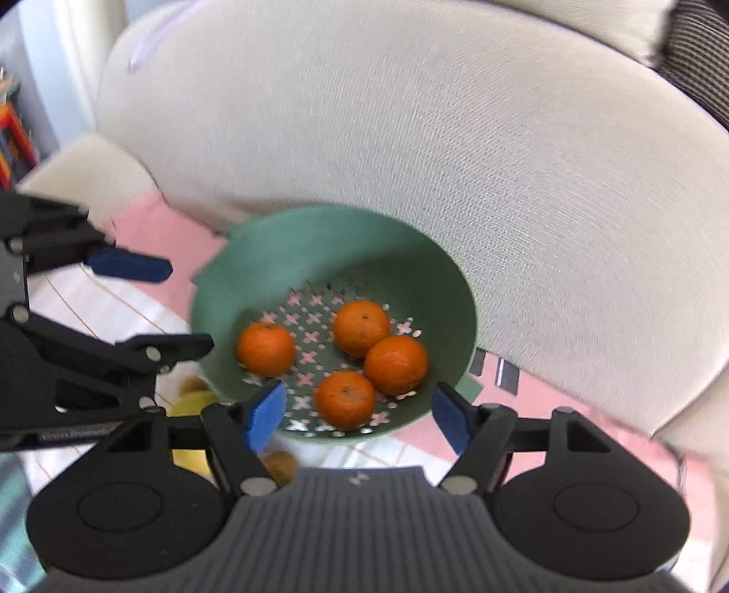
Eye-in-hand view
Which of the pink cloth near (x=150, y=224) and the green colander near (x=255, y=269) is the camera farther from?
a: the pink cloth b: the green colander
a: the pink cloth
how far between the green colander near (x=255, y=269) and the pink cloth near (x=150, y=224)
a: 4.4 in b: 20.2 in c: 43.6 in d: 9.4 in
d: 9.4 in
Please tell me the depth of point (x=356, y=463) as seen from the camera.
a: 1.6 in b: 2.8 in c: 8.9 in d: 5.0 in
c: 8.9 in
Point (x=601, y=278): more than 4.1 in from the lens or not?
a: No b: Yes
b: Yes
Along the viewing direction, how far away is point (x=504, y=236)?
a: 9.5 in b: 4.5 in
a: 9.5 in
